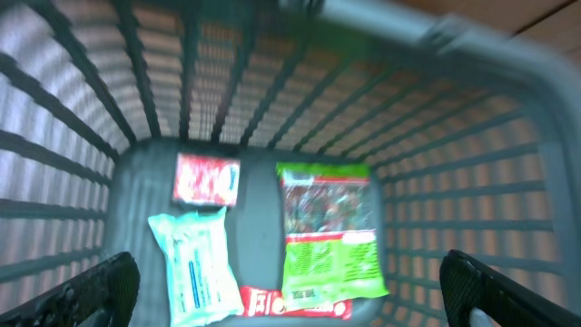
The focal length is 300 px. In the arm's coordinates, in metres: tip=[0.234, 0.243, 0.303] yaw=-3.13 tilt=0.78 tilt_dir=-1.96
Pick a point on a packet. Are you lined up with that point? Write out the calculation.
Packet: pixel (191, 234)
Going straight down, the gripper lands at: (204, 246)
Error right in the image ≈ -0.016 m
Error up in the image ≈ 0.013 m
Image right, in the arm's axes = (cos(yaw), sin(yaw)) = (cos(-3.13), sin(-3.13)) = (-1.000, -0.012)
Image up, in the arm's axes = (-sin(yaw), cos(yaw)) = (0.012, -1.000)
Move = error right · image right + error up · image up = -0.016 · (-1.000, -0.012) + 0.013 · (0.012, -1.000) = (0.016, -0.013) m
Target = tip + move = (0.234, 0.243) + (0.016, -0.013) = (0.250, 0.230) m
Distance to move = √(0.016² + (-0.013)²) = 0.021 m
Lined up (within 0.02 m)? 0.021 ≥ 0.02, so no
